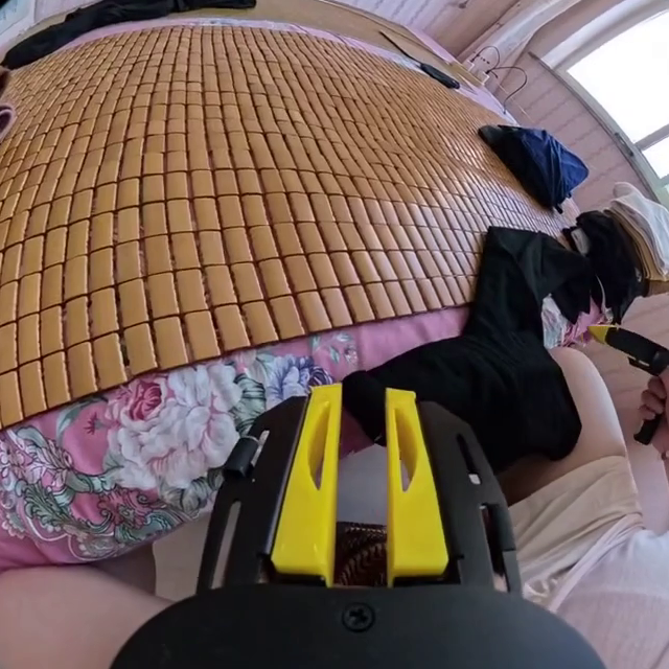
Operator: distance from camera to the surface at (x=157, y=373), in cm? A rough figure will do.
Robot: About 21 centimeters.
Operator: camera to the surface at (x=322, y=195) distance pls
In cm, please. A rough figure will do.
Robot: Roughly 35 centimeters from the viewpoint.
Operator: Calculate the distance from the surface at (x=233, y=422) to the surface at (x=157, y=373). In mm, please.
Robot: 74 millimeters
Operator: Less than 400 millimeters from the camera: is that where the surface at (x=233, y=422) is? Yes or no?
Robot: Yes
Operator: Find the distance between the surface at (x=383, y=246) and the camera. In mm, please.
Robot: Roughly 360 millimeters.
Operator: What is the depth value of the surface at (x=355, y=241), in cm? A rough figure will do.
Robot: 34 centimeters, roughly.
